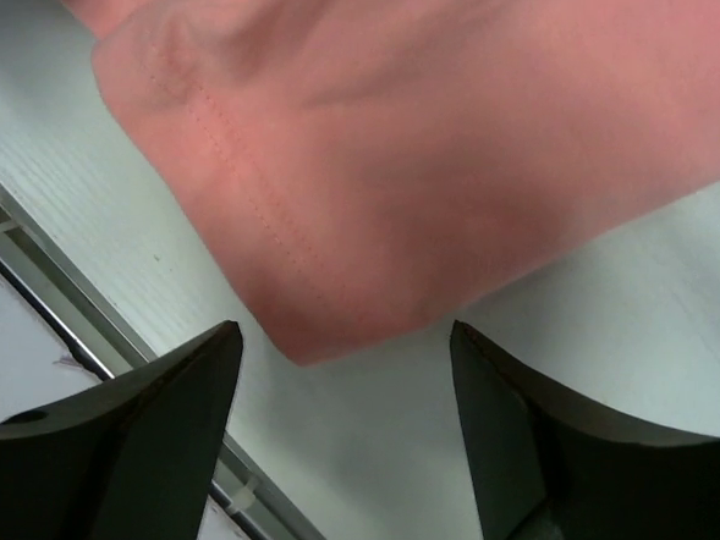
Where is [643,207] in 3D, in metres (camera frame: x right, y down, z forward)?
(0.071, -0.016, 0.118)

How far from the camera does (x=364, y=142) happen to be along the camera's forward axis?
13.3 centimetres

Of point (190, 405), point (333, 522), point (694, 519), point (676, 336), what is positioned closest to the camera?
point (694, 519)

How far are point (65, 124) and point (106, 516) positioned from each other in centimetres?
14.6

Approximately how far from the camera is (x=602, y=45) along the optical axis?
0.109 meters

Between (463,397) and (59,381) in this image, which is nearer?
(463,397)

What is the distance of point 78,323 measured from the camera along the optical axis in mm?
201

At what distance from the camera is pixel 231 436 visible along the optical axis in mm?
199

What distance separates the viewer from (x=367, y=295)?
14.0 centimetres

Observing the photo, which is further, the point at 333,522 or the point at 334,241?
the point at 333,522

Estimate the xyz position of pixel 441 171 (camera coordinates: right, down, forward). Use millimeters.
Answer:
(22, -26, 129)

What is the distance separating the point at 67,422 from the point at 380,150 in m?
0.096

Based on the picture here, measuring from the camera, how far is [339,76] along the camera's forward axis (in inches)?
5.15

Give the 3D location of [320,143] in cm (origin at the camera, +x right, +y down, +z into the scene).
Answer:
(-1.1, -3.6, 13.6)

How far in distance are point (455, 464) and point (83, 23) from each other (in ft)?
0.608

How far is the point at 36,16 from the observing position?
15.6cm

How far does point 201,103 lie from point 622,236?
4.75 inches

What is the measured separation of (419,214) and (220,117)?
63 millimetres

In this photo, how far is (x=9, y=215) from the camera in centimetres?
19.4

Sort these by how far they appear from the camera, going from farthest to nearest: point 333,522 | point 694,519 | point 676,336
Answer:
point 333,522
point 676,336
point 694,519

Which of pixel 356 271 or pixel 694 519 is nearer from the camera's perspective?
pixel 694 519

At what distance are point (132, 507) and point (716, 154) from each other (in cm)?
14.1

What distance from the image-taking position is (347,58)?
0.422ft
